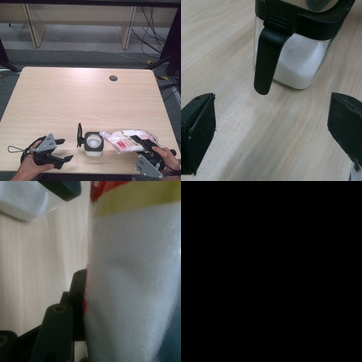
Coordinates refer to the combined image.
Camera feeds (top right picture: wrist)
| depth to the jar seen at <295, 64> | 16.5 centimeters. |
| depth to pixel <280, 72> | 17.4 centimeters. |
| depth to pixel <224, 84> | 17.9 centimeters. |
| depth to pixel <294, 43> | 14.7 centimeters. |
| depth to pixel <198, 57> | 19.9 centimeters. |
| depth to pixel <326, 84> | 19.7 centimeters. |
